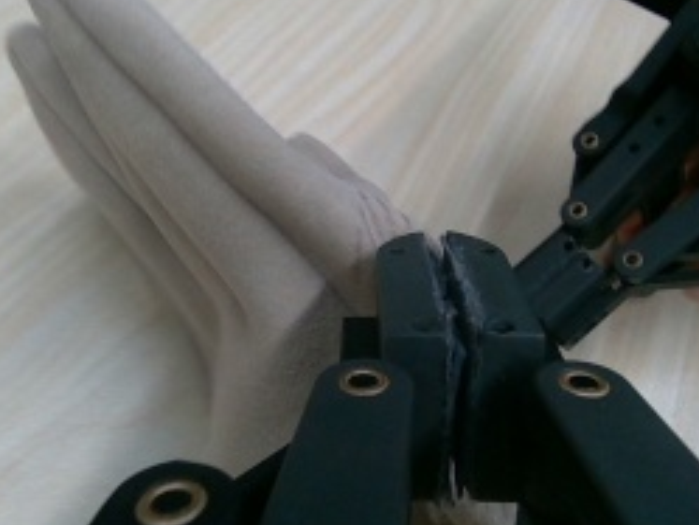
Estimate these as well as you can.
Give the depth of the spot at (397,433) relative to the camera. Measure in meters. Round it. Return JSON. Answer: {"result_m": 0.06}
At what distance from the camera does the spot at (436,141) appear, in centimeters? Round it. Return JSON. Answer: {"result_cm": 24}
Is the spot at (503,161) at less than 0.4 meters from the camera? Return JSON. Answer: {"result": true}
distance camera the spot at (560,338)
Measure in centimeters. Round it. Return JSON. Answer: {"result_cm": 17}
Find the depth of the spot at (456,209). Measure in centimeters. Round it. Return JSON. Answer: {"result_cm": 22}
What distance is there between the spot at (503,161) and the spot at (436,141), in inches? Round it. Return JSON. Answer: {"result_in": 1}
